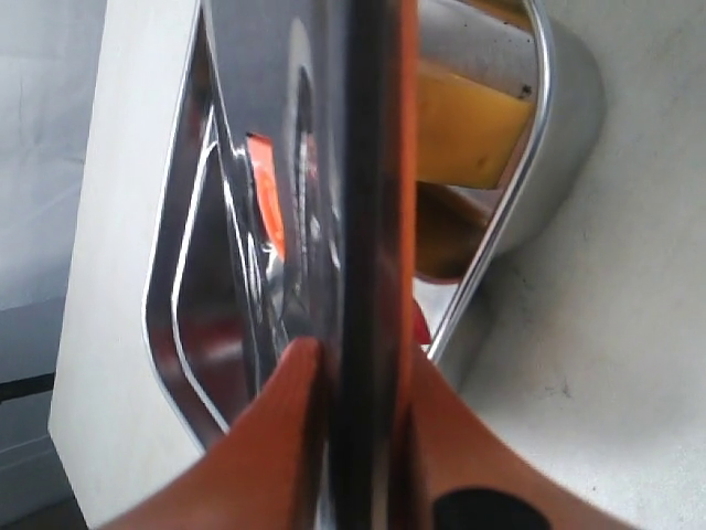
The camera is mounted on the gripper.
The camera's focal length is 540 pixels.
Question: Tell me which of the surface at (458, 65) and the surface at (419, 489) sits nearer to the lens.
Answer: the surface at (419, 489)

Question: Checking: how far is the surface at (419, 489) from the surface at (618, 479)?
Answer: approx. 123mm

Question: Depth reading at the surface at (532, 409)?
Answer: approx. 182mm

